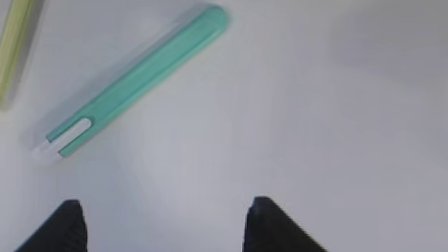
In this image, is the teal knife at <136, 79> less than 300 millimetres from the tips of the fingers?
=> yep
